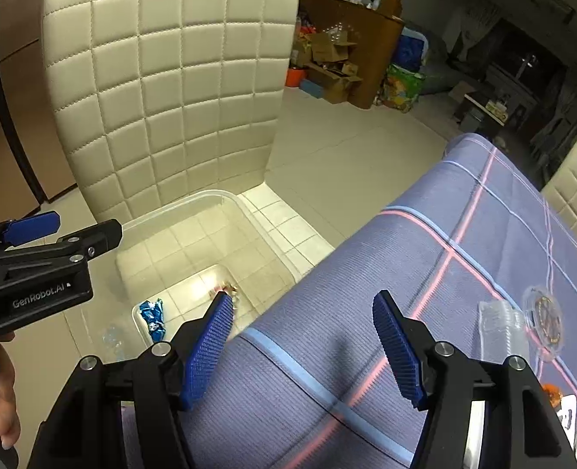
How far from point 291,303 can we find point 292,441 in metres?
0.08

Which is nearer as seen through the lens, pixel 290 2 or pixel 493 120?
pixel 290 2

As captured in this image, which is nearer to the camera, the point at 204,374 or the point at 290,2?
the point at 204,374

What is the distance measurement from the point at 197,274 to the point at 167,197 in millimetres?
153

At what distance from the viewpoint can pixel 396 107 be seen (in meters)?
2.20

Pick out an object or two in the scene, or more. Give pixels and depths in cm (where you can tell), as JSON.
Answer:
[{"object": "round lid", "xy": [545, 314]}, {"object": "blue wrapper", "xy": [152, 314], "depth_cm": 39.9}, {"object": "bin", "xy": [183, 223], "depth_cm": 38.8}, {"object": "clear plastic bottle", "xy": [501, 323]}]

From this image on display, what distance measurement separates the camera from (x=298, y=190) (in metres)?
1.32

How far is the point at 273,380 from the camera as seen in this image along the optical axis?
0.12 meters

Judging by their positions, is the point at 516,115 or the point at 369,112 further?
the point at 516,115

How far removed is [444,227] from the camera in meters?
0.22

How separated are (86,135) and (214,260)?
313 mm

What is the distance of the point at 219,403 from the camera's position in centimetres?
11.3

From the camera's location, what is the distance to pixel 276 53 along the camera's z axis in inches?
14.52

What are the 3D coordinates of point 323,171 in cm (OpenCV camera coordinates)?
(19.0, -34.9, 144.2)

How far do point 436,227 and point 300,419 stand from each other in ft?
0.63

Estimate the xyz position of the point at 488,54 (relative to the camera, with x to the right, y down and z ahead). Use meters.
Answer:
(3.944, -3.631, 3.282)

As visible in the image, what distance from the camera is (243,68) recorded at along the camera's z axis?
14.28 inches

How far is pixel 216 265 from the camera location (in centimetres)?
48.5
